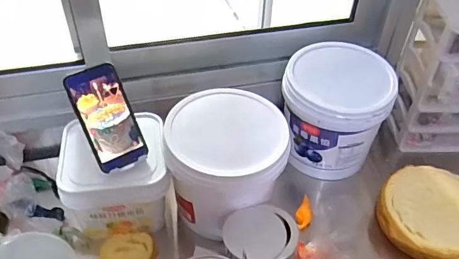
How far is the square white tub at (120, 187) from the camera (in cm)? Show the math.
Edges: (151, 112), (151, 232)
Real size across the view ≈ 20.6 cm
Apparent size = 232 - 112 = 120 px
Focal length ≈ 430 px
Distance from the camera = focal length * real size / apparent size = 430 * 20.6 / 120 = 73.8 cm
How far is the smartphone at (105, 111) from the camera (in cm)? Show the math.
Edges: (86, 69), (126, 166)
Real size across the view ≈ 16.0 cm
Apparent size = sqrt((126 - 86)^2 + (166 - 69)^2) = 105 px
Distance from the camera = focal length * real size / apparent size = 430 * 16.0 / 105 = 65.5 cm
